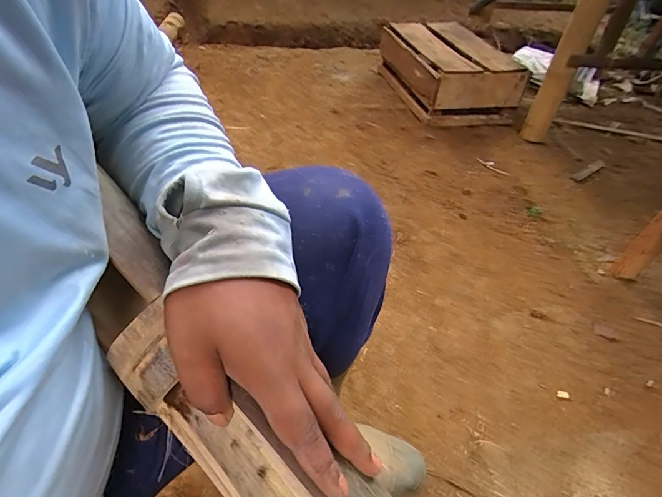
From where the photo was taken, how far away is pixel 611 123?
5.007 ft

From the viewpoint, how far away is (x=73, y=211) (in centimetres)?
21.6

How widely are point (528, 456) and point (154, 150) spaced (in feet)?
2.365

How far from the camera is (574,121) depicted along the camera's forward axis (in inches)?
60.61

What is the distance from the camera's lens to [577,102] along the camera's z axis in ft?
5.530

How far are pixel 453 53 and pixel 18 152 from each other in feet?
4.922

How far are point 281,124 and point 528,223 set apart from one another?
89.3 centimetres

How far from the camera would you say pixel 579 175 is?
125.8 cm

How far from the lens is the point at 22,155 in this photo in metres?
0.184

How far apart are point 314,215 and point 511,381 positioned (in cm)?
62.5

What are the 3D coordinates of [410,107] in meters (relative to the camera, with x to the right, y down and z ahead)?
(0.307, -0.540, 1.515)

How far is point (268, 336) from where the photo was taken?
0.220 m

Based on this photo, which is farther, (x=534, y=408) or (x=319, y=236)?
(x=534, y=408)

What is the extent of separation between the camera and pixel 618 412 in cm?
72.3

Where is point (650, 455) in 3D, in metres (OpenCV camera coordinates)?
(0.549, 0.356, 0.678)

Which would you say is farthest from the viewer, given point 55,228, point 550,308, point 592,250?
point 592,250

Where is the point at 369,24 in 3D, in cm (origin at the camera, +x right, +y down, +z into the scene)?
(22.6, -133.1, 234.0)

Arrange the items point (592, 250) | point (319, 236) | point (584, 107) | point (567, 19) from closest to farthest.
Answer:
point (319, 236) → point (592, 250) → point (584, 107) → point (567, 19)

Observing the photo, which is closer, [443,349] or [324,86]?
[443,349]

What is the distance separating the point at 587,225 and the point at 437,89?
0.629m

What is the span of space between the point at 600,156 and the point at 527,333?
877 millimetres

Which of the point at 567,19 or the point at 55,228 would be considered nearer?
the point at 55,228

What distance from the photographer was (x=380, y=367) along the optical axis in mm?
759
